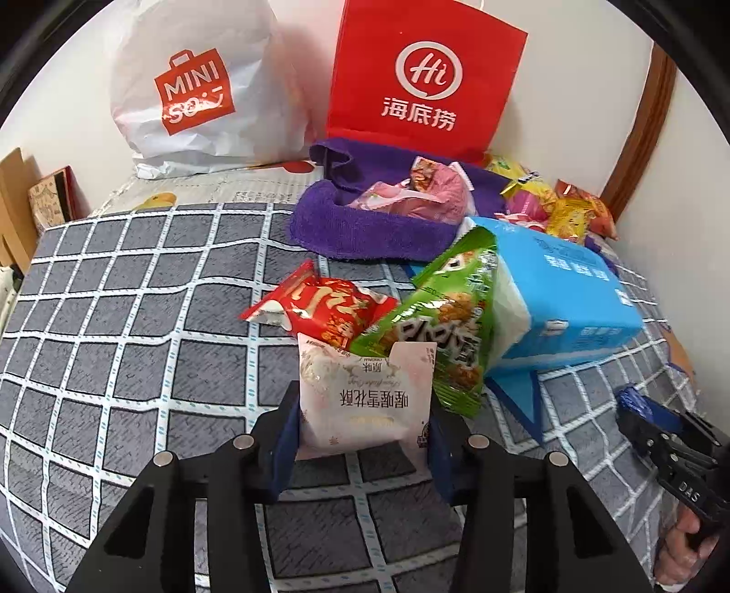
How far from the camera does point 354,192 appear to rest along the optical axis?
0.254 m

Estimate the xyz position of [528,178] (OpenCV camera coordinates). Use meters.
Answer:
(0.214, -0.177, 0.278)

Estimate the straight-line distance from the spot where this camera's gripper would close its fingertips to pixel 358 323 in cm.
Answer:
3.2

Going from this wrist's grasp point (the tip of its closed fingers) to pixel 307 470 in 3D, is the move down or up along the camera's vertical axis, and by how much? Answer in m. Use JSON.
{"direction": "down", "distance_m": 0.028}

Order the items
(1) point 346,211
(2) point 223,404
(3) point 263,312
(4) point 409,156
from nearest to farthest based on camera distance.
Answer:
(2) point 223,404
(3) point 263,312
(1) point 346,211
(4) point 409,156

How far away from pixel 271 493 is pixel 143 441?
0.080 meters

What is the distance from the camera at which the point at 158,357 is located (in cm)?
11.8

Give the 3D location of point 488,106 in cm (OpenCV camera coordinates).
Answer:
(16.9, -27.7, 26.2)

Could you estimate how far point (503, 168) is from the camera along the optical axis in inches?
13.88

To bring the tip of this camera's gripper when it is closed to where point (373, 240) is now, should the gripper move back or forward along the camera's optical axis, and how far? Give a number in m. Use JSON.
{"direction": "forward", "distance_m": 0.043}

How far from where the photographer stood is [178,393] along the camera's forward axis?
10.9cm

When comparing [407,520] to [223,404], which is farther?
[223,404]

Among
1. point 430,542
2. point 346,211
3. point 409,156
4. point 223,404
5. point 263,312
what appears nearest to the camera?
point 430,542

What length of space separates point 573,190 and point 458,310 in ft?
1.886

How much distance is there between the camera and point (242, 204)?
8.11 inches

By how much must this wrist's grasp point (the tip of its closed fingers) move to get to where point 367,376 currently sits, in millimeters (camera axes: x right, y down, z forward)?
(3, -14, -33)

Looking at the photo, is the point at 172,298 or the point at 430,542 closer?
the point at 430,542

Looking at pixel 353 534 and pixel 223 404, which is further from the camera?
pixel 223 404

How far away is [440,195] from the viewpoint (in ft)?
0.625

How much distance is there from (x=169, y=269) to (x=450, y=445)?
19.0cm

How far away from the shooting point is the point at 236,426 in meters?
0.107

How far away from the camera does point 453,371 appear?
0.126 meters

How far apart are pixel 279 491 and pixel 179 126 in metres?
0.352

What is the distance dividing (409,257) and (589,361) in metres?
0.168

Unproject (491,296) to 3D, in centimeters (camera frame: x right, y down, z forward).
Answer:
(6.1, -1.0, 12.0)

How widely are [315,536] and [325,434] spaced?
4.3cm

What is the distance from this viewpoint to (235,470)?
0.061 m
